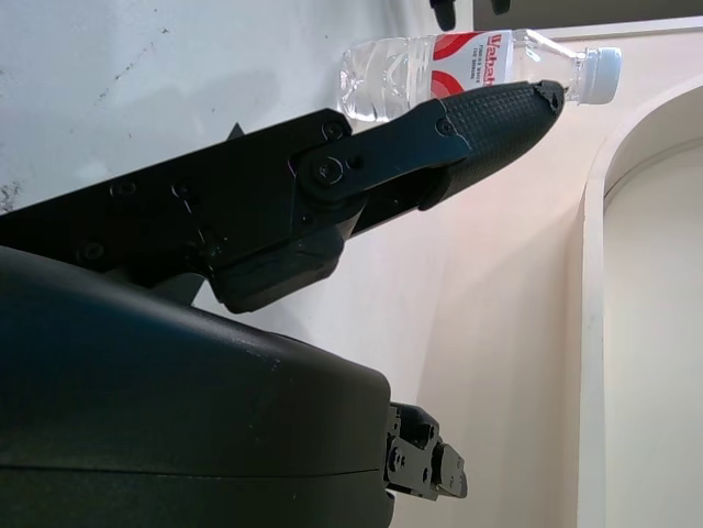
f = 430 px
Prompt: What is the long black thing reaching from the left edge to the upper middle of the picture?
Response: It's a jointed mechanical finger, probably part of a robot gripper.

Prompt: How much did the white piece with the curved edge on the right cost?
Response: I can't tell its price from the photo.

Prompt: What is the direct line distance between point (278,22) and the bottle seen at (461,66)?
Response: 4.6 in.

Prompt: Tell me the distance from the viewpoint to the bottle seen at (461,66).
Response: 10.7 in.

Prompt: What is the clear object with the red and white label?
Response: It's a plastic bottle with a white cap.

